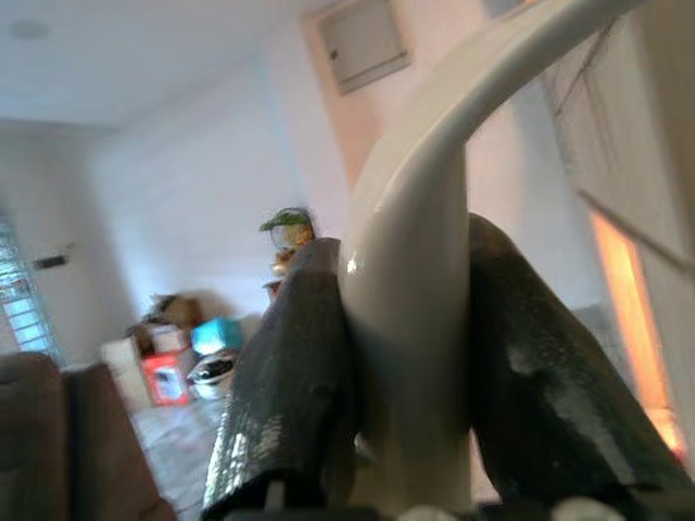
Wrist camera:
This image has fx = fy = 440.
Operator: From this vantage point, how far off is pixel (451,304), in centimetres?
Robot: Roughly 6.5 cm from the viewpoint.
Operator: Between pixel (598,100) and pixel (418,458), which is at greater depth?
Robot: Pixel (598,100), I'd say.
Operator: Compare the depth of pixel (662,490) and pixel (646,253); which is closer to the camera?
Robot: I'd say pixel (662,490).
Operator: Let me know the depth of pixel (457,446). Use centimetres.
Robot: Roughly 7.3 cm from the viewpoint.
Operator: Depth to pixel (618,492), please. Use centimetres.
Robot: Roughly 7.3 cm.
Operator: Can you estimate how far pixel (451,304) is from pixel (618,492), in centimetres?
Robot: ~4.5 cm
